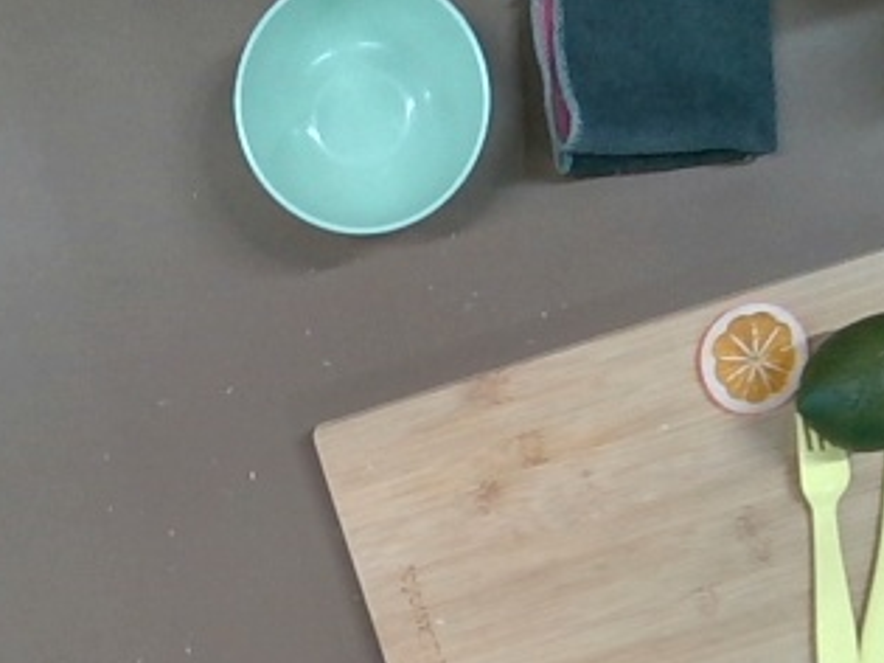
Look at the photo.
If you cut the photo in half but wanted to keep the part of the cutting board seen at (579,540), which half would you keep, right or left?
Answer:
right
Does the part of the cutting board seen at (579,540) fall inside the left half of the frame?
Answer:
no
